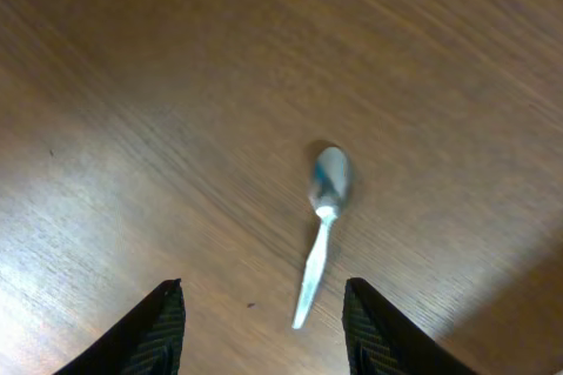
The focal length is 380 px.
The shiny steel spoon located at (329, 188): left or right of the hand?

right

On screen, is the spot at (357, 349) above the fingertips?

no

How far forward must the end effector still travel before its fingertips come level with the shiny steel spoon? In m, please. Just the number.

0.138

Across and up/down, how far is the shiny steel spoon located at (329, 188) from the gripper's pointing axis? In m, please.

0.040 right, 0.047 down

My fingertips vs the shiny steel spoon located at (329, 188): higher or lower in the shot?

lower

